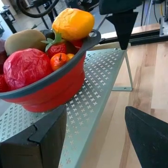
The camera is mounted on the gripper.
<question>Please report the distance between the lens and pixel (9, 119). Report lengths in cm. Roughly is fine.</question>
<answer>It's 29 cm away.</answer>
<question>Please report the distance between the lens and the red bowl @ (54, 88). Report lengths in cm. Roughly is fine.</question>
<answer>It's 22 cm away.</answer>
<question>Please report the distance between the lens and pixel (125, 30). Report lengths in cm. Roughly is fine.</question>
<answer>It's 30 cm away.</answer>
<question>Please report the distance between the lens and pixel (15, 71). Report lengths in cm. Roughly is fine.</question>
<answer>It's 21 cm away.</answer>
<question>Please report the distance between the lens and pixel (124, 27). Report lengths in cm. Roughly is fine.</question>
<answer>It's 29 cm away.</answer>
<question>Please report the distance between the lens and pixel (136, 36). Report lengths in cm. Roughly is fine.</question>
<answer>It's 63 cm away.</answer>
